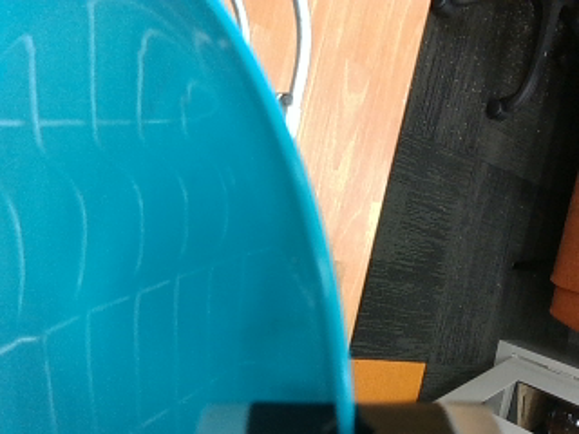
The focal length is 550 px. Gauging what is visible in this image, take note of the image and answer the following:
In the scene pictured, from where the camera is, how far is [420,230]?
148.4 cm

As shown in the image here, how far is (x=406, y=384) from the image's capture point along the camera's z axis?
153.8 cm

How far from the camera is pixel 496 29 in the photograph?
1531 millimetres

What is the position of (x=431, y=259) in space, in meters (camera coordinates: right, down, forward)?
(0.365, 0.120, 1.526)

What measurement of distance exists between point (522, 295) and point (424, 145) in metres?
0.684

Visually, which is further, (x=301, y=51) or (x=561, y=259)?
(x=561, y=259)

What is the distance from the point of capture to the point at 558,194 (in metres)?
1.823

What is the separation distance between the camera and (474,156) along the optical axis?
1560 millimetres

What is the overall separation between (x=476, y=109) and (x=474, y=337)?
680mm

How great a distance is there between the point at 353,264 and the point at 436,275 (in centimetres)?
122.5

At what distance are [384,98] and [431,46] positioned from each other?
1.122m

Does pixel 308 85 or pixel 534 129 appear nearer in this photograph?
pixel 308 85

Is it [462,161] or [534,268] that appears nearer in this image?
[462,161]

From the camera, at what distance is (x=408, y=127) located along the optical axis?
55.21 inches

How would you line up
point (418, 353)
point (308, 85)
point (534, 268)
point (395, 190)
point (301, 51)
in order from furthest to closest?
1. point (534, 268)
2. point (418, 353)
3. point (395, 190)
4. point (308, 85)
5. point (301, 51)

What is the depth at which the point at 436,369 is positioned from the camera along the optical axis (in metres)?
1.603

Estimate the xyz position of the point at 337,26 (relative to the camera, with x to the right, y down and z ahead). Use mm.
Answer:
(24, -118, 344)

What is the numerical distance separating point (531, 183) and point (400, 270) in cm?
58.0

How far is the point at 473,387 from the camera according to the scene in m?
1.593

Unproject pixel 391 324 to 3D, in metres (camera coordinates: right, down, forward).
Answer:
(0.247, 0.289, 1.473)

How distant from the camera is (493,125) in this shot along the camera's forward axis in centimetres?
158.5

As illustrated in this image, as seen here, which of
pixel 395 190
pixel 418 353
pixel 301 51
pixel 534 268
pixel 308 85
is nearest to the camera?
pixel 301 51

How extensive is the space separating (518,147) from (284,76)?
150.5 centimetres
